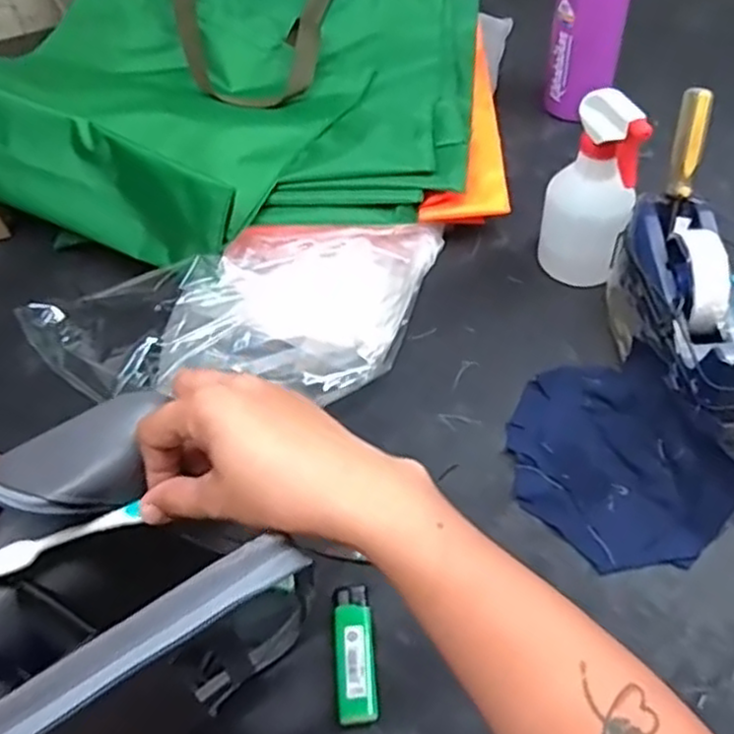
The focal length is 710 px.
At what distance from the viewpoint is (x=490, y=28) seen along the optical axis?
92.2 centimetres

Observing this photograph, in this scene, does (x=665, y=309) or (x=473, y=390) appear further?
(x=473, y=390)

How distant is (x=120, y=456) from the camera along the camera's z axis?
14.21 inches

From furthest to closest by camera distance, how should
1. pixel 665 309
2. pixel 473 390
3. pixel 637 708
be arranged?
pixel 473 390
pixel 665 309
pixel 637 708

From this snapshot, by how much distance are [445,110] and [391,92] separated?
125 mm

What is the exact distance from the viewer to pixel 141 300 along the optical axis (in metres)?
0.670

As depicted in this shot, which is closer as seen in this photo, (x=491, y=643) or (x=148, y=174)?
(x=491, y=643)

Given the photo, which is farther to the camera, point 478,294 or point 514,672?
point 478,294

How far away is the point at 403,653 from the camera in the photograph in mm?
488

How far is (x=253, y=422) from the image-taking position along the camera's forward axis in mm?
322

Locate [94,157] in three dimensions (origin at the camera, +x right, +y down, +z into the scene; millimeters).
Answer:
(-261, -202, 679)

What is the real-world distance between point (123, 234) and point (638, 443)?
1.633 feet

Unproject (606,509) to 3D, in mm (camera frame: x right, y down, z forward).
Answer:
(175, 103, 529)

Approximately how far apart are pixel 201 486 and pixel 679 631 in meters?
0.335

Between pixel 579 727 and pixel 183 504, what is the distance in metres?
0.193

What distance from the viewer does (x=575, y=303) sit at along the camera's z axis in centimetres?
65.7

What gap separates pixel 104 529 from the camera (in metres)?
0.369

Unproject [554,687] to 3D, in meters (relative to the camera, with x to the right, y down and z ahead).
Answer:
(0.074, 0.125, 0.295)

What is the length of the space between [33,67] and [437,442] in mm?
617

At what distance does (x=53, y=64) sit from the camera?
791 mm

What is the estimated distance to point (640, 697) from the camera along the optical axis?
292mm

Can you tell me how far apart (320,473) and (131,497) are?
11.7cm

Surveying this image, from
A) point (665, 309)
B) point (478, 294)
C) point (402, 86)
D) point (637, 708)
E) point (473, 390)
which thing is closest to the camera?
point (637, 708)
